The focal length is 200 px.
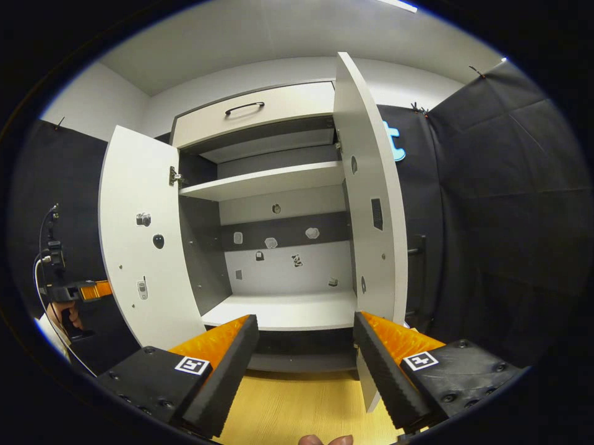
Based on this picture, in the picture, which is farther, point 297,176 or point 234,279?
point 234,279

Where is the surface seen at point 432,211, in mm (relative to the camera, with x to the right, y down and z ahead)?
(597, -58, 723)

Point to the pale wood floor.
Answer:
(288, 408)

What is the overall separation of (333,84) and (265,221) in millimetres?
505

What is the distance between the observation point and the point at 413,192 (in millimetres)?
732

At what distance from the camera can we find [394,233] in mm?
156

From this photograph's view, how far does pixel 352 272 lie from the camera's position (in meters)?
0.62

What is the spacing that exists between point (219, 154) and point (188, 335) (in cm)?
57.2

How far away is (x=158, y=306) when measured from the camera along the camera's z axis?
0.966 ft

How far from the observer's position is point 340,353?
0.42m

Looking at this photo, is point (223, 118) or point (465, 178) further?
point (465, 178)

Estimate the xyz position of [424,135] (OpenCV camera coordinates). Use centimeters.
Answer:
(60.6, -48.5, 71.9)

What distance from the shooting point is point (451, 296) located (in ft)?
2.07

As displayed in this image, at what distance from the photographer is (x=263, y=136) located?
0.45m

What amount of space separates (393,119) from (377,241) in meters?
0.87

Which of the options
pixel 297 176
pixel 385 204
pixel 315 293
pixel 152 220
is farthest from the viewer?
pixel 315 293

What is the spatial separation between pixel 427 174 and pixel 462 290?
1.982ft

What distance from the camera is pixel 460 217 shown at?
1.997 feet

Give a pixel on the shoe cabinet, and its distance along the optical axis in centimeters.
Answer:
(276, 204), 63.6 centimeters

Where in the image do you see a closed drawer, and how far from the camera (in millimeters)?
(254, 118), 373 millimeters
